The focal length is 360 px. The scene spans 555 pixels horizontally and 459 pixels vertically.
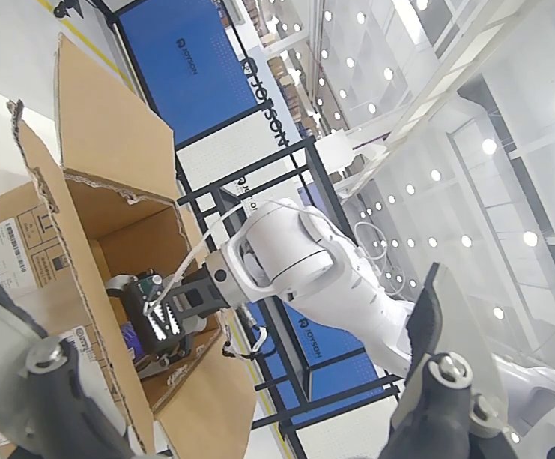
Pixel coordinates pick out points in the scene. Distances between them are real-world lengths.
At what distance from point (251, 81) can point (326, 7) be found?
2.928 m

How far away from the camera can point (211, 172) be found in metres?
3.420

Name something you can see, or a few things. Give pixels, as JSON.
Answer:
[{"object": "box", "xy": [98, 211]}]

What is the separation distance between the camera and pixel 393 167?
6295 mm

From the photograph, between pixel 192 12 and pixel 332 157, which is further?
pixel 332 157

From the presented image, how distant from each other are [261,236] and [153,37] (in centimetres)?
376.7

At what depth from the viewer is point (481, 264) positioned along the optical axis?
5.683 meters

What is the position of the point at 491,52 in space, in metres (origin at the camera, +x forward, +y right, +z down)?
(4.634, 2.674, -2.202)

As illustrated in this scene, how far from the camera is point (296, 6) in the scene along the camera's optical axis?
552.3 cm

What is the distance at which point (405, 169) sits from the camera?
6.246 meters

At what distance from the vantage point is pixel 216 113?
3.411 metres

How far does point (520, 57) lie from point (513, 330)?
3.736 m

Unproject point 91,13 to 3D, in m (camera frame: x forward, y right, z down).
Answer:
(3.087, -1.627, -1.904)

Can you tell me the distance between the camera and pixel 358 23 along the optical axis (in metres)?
5.439

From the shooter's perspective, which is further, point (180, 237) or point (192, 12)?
point (192, 12)

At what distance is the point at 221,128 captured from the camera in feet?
11.118

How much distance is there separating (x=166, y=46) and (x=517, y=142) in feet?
14.537

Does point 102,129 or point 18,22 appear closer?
point 102,129
